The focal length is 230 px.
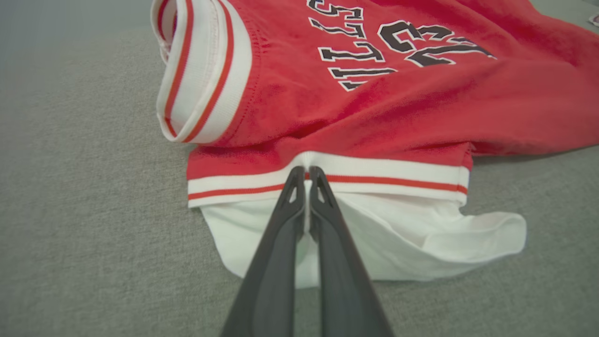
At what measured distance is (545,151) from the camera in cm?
14.8

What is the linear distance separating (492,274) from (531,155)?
93 mm

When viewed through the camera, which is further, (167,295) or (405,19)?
(405,19)

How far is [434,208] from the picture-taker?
0.114m

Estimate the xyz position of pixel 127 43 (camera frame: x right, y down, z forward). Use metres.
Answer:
(-0.193, -0.132, 0.250)

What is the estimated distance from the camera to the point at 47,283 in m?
0.110

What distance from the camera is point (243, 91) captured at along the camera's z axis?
0.390 feet

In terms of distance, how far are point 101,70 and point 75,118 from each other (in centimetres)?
6.8

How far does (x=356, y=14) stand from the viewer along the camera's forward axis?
0.227 m

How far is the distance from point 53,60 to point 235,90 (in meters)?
0.278

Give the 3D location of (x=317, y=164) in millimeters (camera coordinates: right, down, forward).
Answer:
(11, 2, 125)

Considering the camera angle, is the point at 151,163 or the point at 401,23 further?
the point at 401,23

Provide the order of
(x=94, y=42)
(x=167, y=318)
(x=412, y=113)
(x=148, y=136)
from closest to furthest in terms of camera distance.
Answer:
(x=167, y=318) → (x=412, y=113) → (x=148, y=136) → (x=94, y=42)

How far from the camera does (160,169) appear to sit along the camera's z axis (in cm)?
14.5

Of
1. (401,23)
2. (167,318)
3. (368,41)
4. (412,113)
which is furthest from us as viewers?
(401,23)

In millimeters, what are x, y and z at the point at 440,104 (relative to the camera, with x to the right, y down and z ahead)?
(89, -36, 142)

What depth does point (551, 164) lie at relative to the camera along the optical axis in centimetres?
14.6

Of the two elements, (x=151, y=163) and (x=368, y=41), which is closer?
(x=151, y=163)

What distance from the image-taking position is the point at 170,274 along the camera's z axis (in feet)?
0.372

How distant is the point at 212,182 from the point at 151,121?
0.084m

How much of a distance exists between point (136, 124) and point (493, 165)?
0.824 ft

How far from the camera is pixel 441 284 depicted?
4.41 inches

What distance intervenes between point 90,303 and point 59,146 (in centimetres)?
12.1
